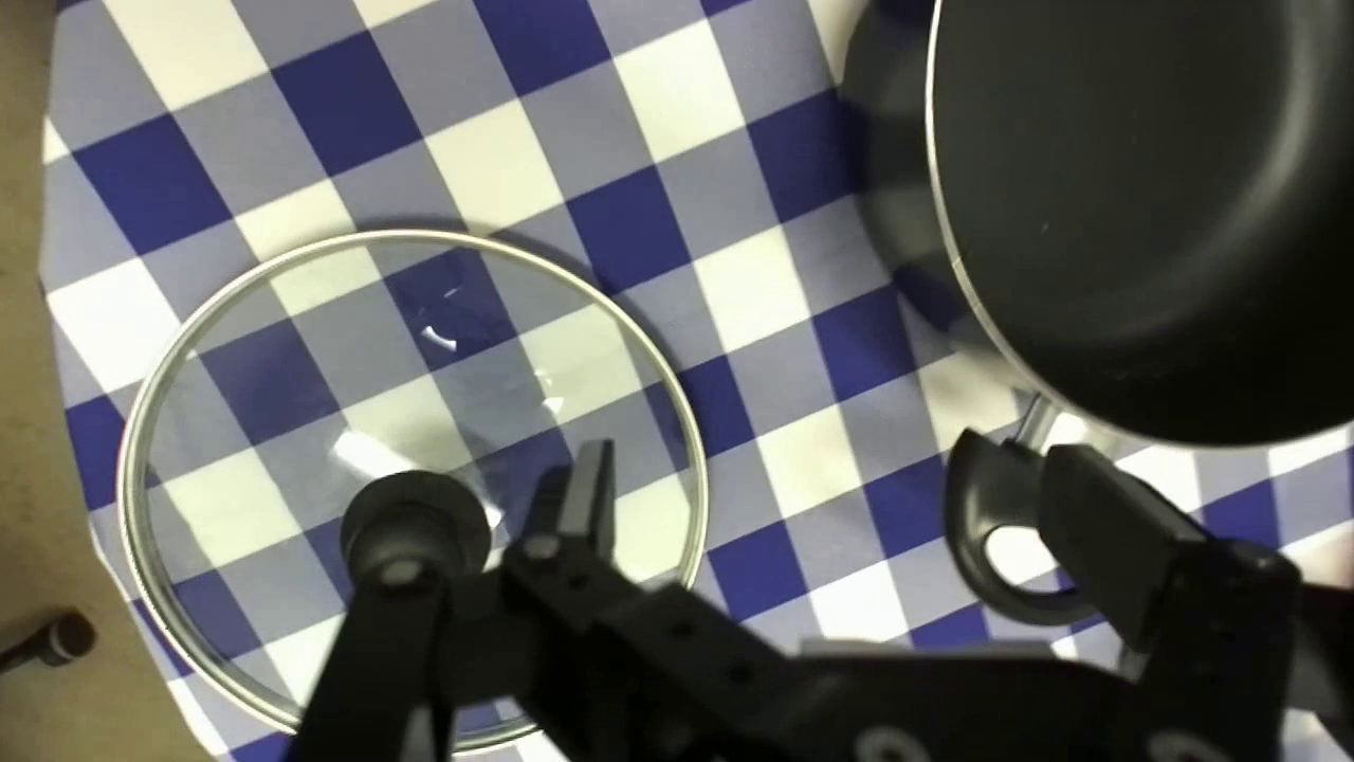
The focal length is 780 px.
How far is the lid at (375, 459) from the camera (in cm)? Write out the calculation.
True size ≈ 24.8 cm
Endpoints: (128, 550), (660, 355)
Size in pixels = sqrt((660 - 128)^2 + (550 - 355)^2) = 567 px
Depth = focal length * true size / size in pixels = 780 * 24.8 / 567 = 34.1 cm
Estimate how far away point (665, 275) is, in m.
0.337
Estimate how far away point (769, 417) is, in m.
0.361
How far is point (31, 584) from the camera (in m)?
1.112
